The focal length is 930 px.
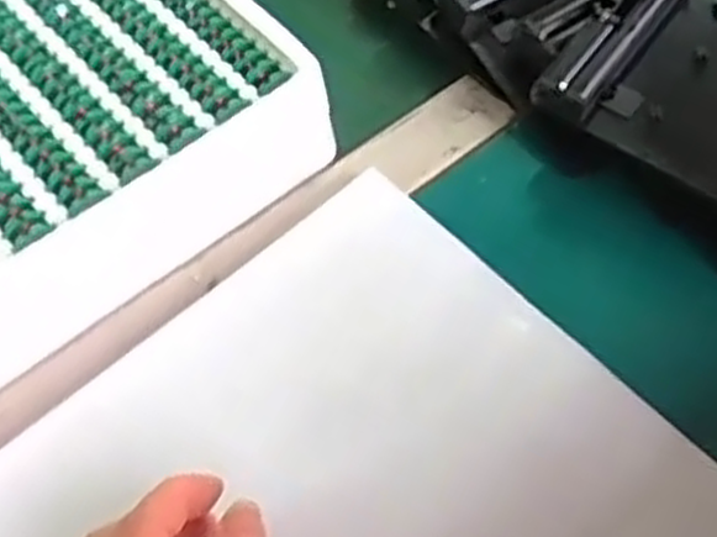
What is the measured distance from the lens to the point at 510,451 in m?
0.381

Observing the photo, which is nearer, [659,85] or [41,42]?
[659,85]

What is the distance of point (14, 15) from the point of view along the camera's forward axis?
49.4 cm

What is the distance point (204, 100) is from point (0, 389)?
0.509 feet

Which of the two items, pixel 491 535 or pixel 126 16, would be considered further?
pixel 126 16

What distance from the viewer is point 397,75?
520mm

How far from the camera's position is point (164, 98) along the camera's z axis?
45.4 cm

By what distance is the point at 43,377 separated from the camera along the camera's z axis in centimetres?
43.6

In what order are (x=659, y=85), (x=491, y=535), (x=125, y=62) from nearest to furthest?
(x=491, y=535), (x=659, y=85), (x=125, y=62)

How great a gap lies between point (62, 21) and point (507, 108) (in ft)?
0.756

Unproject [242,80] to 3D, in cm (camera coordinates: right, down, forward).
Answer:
(-5.4, -9.0, 45.3)

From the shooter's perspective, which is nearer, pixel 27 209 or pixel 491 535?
pixel 491 535

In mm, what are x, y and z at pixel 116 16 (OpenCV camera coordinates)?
(-121, -128, 486)

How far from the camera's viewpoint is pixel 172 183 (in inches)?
17.27

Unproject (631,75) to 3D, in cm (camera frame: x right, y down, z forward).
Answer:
(13.0, -9.2, 43.0)

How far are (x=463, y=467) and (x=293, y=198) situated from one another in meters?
0.164

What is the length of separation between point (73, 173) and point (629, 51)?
26.3cm

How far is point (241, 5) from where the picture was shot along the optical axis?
46.8cm

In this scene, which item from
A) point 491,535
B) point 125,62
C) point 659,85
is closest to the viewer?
point 491,535

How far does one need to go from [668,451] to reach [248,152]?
23.5cm

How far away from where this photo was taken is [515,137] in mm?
473

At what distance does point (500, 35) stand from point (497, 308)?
0.160 m

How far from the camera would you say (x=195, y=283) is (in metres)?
0.451
